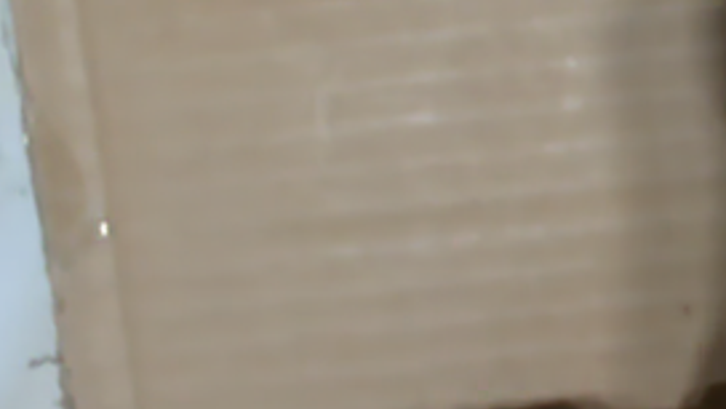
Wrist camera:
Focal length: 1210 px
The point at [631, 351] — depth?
About 23.0 centimeters.
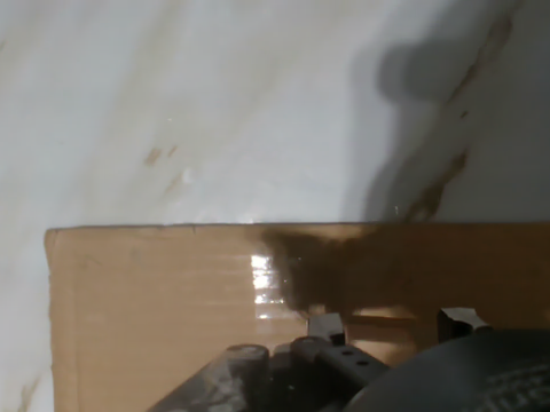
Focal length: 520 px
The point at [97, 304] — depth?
About 27.2 centimeters.
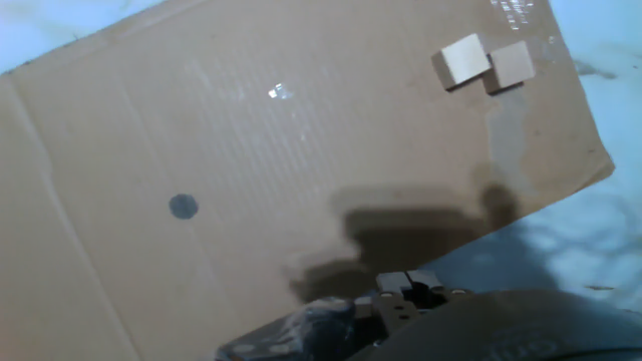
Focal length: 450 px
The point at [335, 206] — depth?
About 38.6 centimeters.
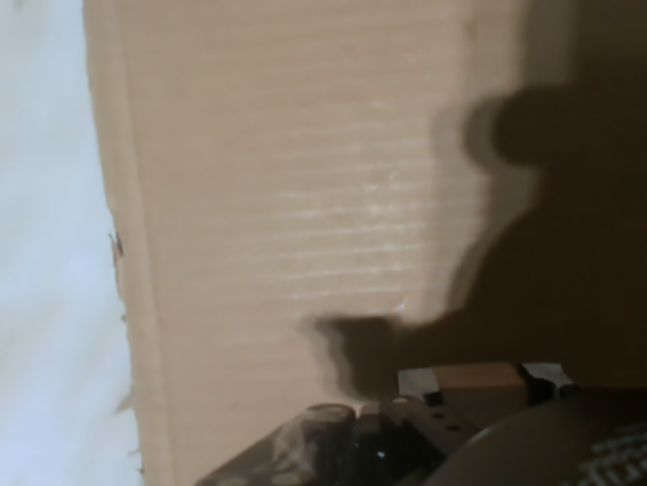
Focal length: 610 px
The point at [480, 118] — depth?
About 22.6 centimeters.
